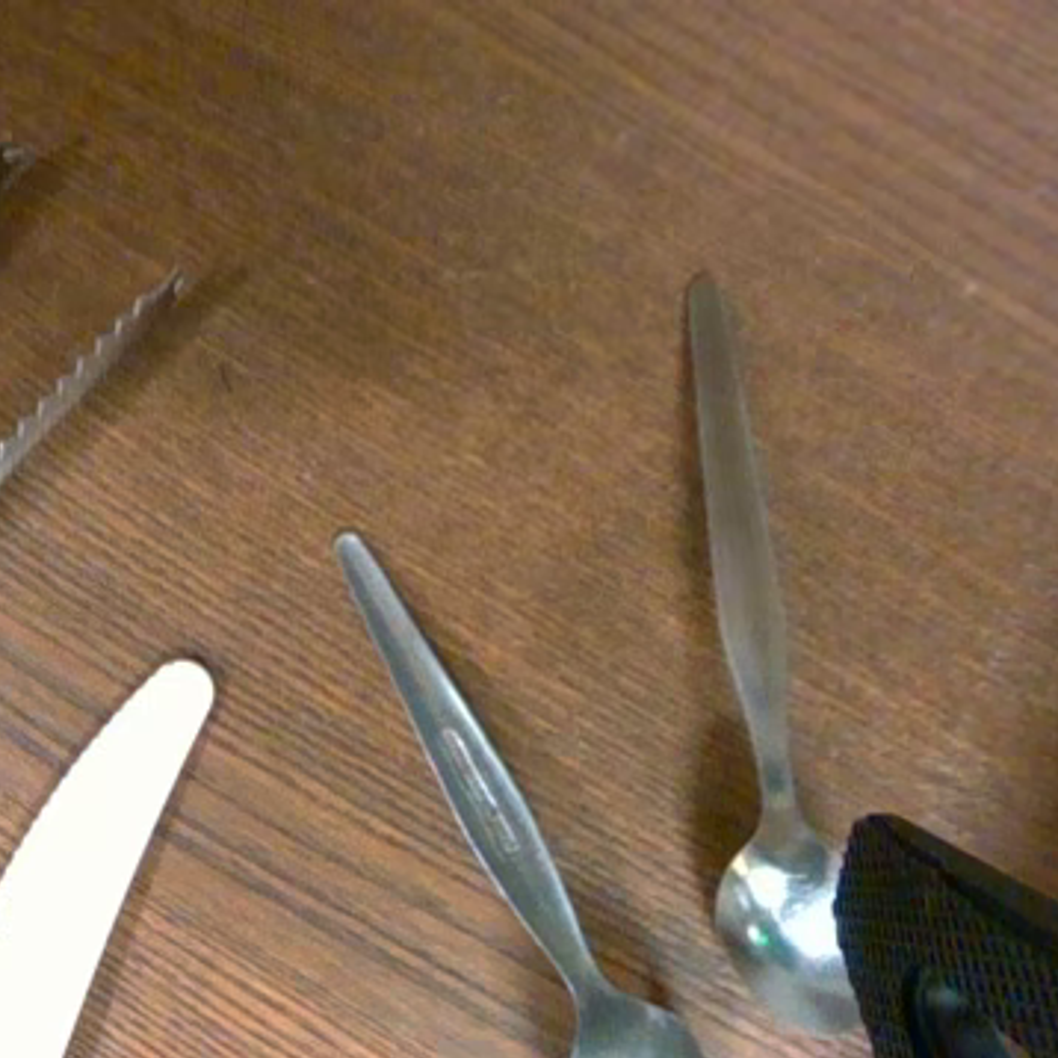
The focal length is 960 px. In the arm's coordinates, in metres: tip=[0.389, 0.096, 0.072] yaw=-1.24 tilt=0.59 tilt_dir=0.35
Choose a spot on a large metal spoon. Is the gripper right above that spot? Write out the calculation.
Large metal spoon: at (775, 920)
Spot straight below the gripper: (391, 778)
Gap right in the image ~ 0.069 m
Gap up in the image ~ -0.024 m
Image right, in the arm's axes = (cos(yaw), sin(yaw)) = (cos(-1.24), sin(-1.24)) = (0.325, -0.946)
Image up, in the arm's axes = (-sin(yaw), cos(yaw)) = (0.946, 0.325)
Move = gap right * image right + gap up * image up = 0.069 * (0.325, -0.946) + (-0.024) * (0.946, 0.325) = (0.000, -0.073) m
New position = tip + move = (0.389, 0.096) + (0.000, -0.073) = (0.389, 0.023) m
Length of the move = sqrt(0.000**2 + (-0.073)**2) = 0.073 m
Lined up (within 0.02 m)? 0.073 >= 0.02, so no
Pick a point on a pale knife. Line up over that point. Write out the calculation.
Pale knife: at (31, 958)
Spot straight below the gripper: (391, 778)
Gap right in the image ~ -0.064 m
Gap up in the image ~ -0.033 m
Image right, in the arm's axes = (cos(yaw), sin(yaw)) = (cos(-1.24), sin(-1.24)) = (0.325, -0.946)
Image up, in the arm's axes = (-sin(yaw), cos(yaw)) = (0.946, 0.325)
Move = gap right * image right + gap up * image up = -0.064 * (0.325, -0.946) + (-0.033) * (0.946, 0.325) = (-0.052, 0.050) m
New position = tip + move = (0.389, 0.096) + (-0.052, 0.050) = (0.337, 0.146) m
Length of the move = sqrt((-0.052)**2 + 0.050**2) = 0.072 m
Lined up before moving (within 0.02 m)? 0.072 >= 0.02, so no
